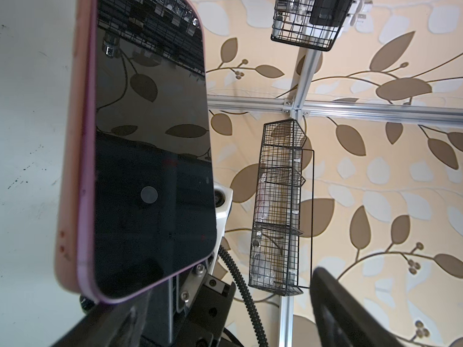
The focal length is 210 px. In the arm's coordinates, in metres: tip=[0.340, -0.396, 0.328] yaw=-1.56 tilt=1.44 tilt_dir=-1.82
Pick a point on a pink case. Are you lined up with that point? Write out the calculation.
Pink case: pixel (85, 272)
Where the gripper would land if lowered vertically: (187, 272)
Error right in the picture ≈ -0.018 m
Error up in the picture ≈ 0.035 m
Picture right, in the arm's axes = (cos(yaw), sin(yaw)) = (cos(-1.56), sin(-1.56)) = (0.011, -1.000)
Picture up, in the arm's axes = (-sin(yaw), cos(yaw)) = (1.000, 0.011)
Move = error right * picture right + error up * picture up = -0.018 * (0.011, -1.000) + 0.035 * (1.000, 0.011) = (0.035, 0.018) m
New position = tip + move = (0.340, -0.396) + (0.035, 0.018) = (0.375, -0.378) m
Length of the move = sqrt(0.035^2 + 0.018^2) = 0.039 m
Lined up (within 0.02 m)? 0.039 >= 0.02, so no
